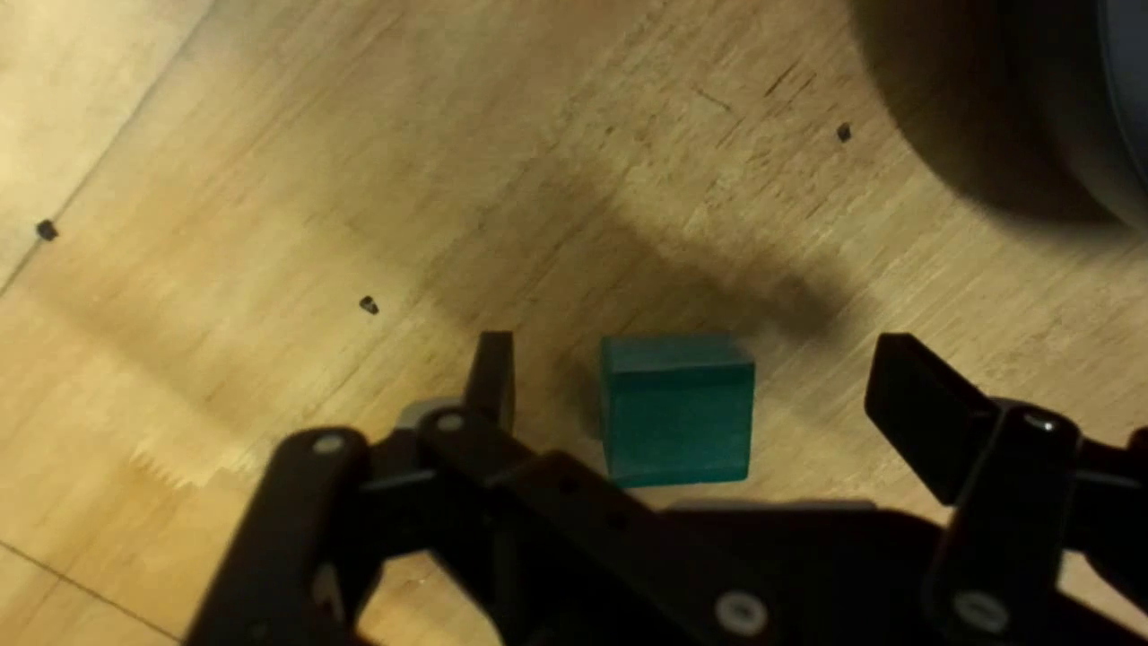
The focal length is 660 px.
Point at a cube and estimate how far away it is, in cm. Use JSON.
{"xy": [680, 422], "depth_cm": 17.4}
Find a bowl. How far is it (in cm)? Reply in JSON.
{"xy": [1080, 126], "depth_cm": 14.6}
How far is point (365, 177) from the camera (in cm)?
18.4
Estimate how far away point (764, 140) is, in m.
0.186
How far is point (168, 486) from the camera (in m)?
0.208
